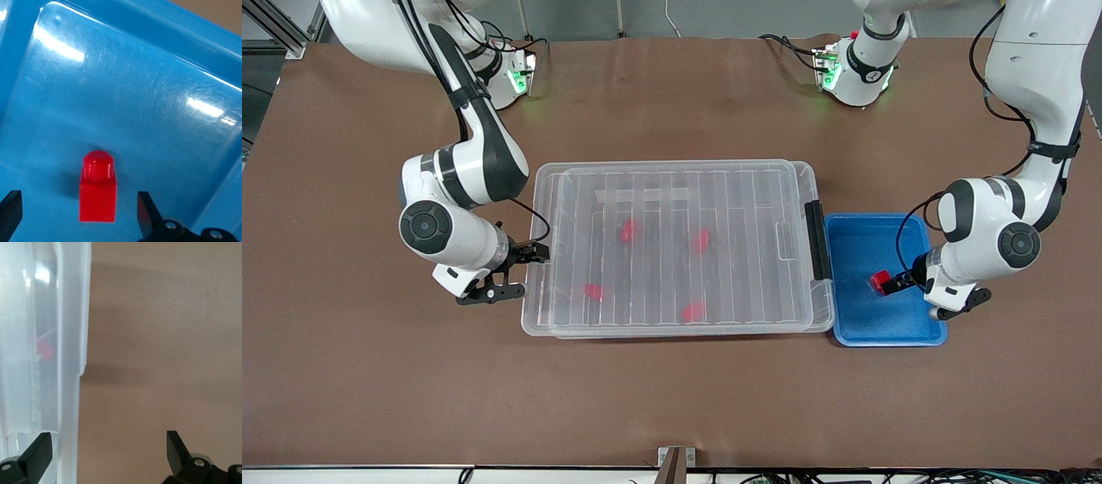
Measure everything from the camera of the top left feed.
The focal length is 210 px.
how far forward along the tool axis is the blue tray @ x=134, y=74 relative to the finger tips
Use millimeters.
20mm
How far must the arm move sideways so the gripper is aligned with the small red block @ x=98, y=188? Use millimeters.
15mm right
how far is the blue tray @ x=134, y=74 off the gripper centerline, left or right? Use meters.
0.045m right
